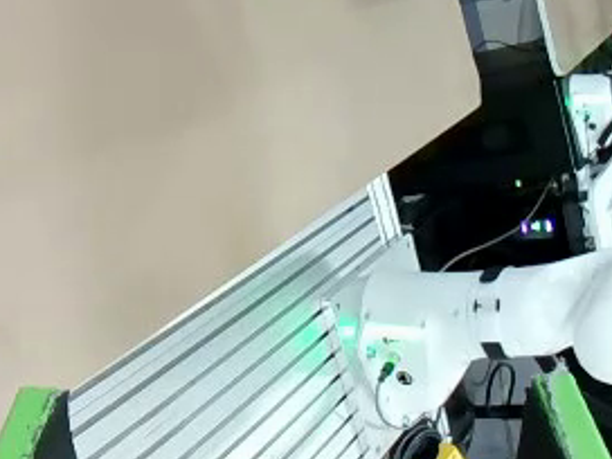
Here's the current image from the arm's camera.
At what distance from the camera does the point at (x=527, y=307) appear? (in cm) Maybe 94.2 cm.
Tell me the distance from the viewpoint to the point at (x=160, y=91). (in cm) About 58.1 cm.
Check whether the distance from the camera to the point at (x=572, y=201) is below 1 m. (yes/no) no
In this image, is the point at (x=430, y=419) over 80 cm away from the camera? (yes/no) yes
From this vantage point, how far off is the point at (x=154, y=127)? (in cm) 57.3 cm from the camera.
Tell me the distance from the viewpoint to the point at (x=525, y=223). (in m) It's 2.652 m away.
